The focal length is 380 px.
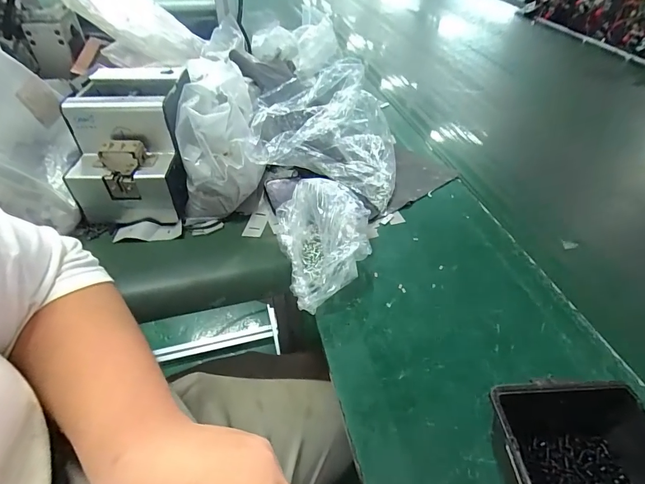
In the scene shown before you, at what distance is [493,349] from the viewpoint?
1.289 feet

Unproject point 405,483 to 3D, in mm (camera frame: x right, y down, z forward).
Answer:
(67, 194, 308)

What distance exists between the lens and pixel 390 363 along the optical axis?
38.0cm

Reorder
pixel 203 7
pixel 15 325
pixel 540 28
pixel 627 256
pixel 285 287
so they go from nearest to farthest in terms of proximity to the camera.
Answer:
pixel 15 325 < pixel 285 287 < pixel 627 256 < pixel 540 28 < pixel 203 7

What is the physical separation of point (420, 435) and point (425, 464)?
23 mm

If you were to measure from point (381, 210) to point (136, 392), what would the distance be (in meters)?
0.386

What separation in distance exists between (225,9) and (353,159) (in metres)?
0.457

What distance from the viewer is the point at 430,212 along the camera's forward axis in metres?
0.558

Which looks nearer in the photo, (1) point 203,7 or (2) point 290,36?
(2) point 290,36

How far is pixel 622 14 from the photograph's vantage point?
1.160 m

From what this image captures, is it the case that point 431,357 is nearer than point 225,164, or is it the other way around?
point 431,357

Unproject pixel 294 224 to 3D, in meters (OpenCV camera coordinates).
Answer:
(-0.035, -0.022, 0.485)

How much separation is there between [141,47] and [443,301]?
0.630m

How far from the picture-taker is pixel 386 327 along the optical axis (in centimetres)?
41.2

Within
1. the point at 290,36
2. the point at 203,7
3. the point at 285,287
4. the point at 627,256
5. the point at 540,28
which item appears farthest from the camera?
the point at 203,7

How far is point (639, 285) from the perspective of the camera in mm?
1083

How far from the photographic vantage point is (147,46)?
642mm

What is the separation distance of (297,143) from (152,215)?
0.218 m

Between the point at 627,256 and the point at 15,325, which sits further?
the point at 627,256

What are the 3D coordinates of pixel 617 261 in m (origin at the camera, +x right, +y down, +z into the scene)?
(0.885, 0.058, 1.144)

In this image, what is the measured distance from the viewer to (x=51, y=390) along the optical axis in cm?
26.1

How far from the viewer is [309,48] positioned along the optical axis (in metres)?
0.845

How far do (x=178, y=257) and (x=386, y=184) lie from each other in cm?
31.3
